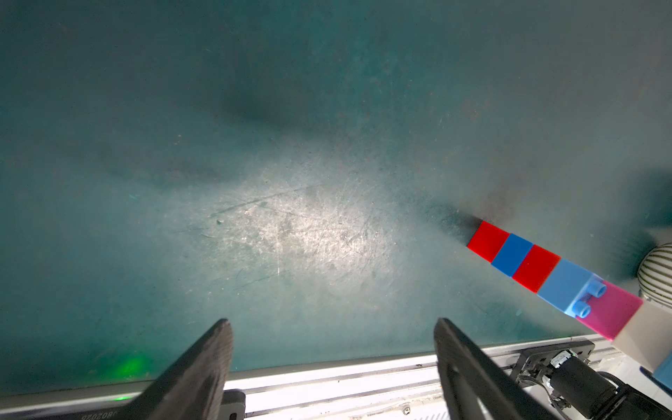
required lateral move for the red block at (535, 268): right
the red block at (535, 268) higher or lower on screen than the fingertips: higher
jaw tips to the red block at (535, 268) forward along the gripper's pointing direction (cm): 8
